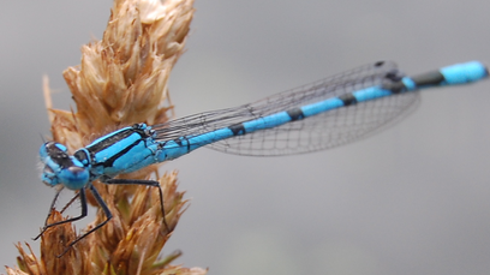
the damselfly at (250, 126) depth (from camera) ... 5.5cm.
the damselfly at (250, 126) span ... 3.1cm.
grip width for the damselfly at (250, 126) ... 0.3cm.
